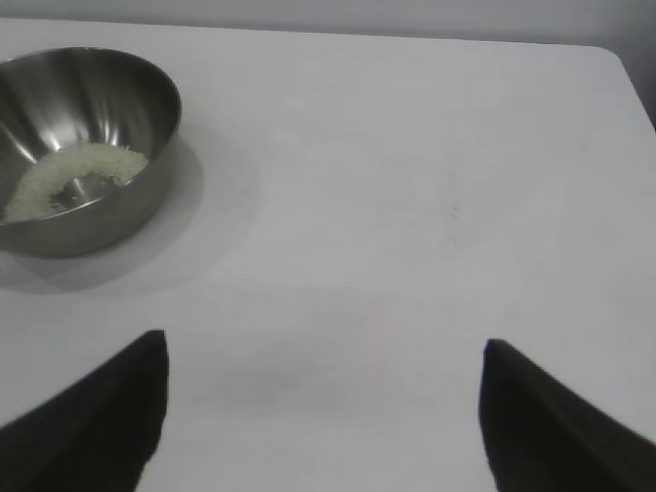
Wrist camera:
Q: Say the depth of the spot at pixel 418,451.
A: 31.6 cm
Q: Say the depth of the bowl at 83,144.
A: 47.8 cm
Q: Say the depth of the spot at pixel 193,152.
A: 50.1 cm
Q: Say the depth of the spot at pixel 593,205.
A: 45.1 cm
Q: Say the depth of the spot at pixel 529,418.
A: 9.8 cm
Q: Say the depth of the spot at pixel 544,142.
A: 50.6 cm
